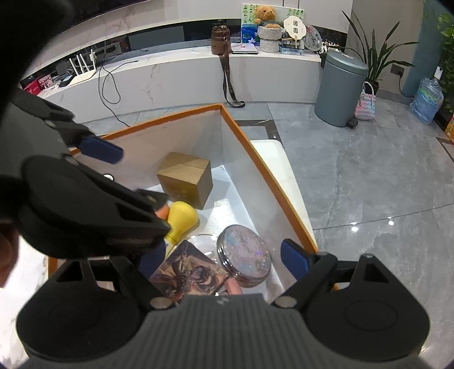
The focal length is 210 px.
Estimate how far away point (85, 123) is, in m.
1.215
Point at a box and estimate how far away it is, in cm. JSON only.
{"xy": [183, 176], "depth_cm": 25.4}
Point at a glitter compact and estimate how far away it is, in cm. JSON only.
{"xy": [243, 253], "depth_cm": 21.6}
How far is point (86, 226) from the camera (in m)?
0.065
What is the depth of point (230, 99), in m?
1.191
